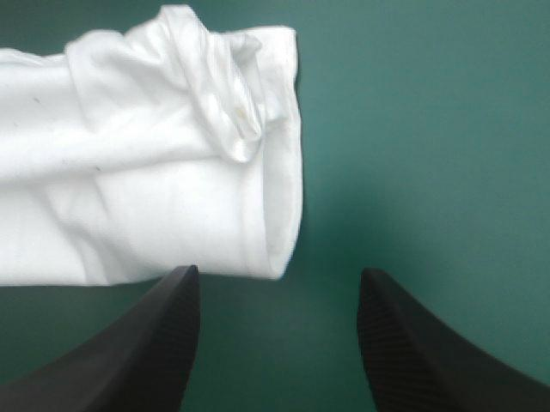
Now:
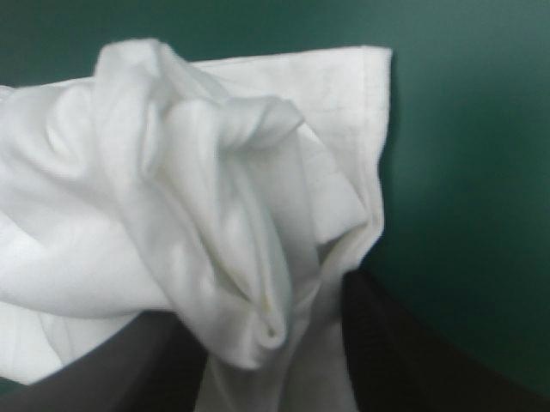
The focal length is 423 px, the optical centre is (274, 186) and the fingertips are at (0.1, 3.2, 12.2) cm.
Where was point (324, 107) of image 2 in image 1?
[264, 56]
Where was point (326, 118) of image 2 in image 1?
[266, 62]
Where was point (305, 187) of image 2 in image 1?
[260, 87]
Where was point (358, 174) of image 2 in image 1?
[284, 90]
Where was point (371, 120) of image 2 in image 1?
[289, 61]
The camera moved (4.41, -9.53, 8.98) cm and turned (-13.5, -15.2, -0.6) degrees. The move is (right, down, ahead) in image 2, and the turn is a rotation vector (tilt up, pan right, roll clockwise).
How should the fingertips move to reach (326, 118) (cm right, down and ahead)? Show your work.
Match in image 1: (266, 62)
Lens distortion: small
Without the rotation = (266, 62) rotated by (13.5, 15.2, 0.6) degrees = (388, -63)
Shift in y = -63 - 118 = -181 px
Pixels from centre = -63 - 186 = -249 px
Depth = (focal length * move down - pixels from centre * move ahead) / shift = (423 * (-9.53) - (-249) * 8.98) / (-181) = (-4031.19 - (-2236.02)) / (-181) = -1795.17 / (-181) = 9.9 cm
Right of the camera = (x - centre x) * depth / focal length = (326 - 274) * 9.9 / 423 = 1.2 cm
Down from the camera = (y - centre y) * depth / focal length = (118 - 186) * 9.9 / 423 = -1.6 cm
Offset = (right, down, depth) - fingertips = (1.2, -1.6, 9.9) - (0.1, 3.2, 12.2) = (1.1, -4.8, -2.3) cm
Between the fingers? no
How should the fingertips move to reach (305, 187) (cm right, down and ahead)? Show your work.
Match in image 1: (260, 87)
Lens distortion: small
Without the rotation = (260, 87) rotated by (13.5, 15.2, 0.6) degrees = (380, -31)
Shift in y = -31 - 187 = -218 px
Pixels from centre = -31 - 186 = -217 px
Depth = (focal length * move down - pixels from centre * move ahead) / shift = (423 * (-9.53) - (-217) * 8.98) / (-218) = (-4031.19 - (-1948.66)) / (-218) = -2082.53 / (-218) = 9.6 cm
Right of the camera = (x - centre x) * depth / focal length = (305 - 274) * 9.6 / 423 = 0.7 cm
Down from the camera = (y - centre y) * depth / focal length = (187 - 186) * 9.6 / 423 = 0.0 cm
Offset = (right, down, depth) - fingertips = (0.7, 0.0, 9.6) - (0.1, 3.2, 12.2) = (0.6, -3.2, -2.6) cm
Between the fingers? no
